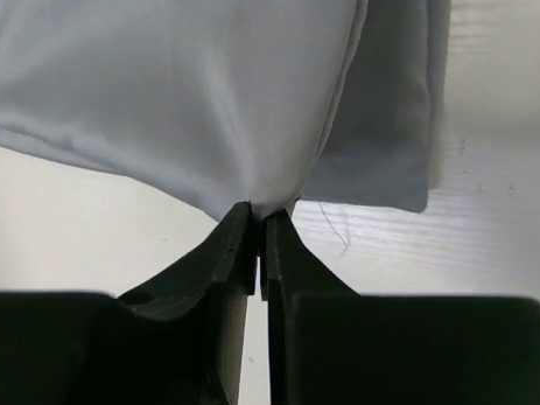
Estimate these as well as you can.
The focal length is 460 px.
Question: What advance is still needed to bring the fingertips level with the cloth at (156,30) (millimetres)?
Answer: 107 millimetres

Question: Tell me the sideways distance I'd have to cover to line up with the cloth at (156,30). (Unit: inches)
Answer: 2.1 inches to the left

